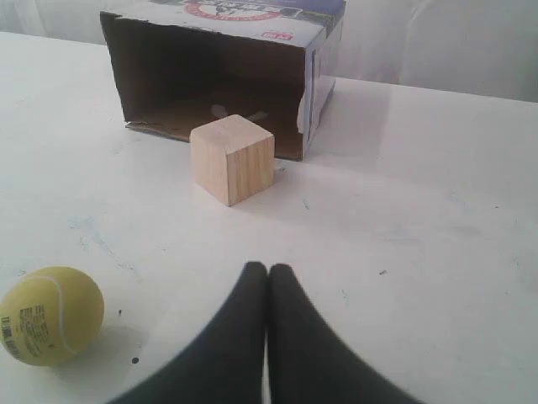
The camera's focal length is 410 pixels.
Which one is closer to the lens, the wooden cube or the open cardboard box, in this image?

The wooden cube.

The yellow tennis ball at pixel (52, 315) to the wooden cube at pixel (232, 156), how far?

Approx. 192 mm.

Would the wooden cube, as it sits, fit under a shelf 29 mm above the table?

No.

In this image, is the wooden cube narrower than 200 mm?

Yes.

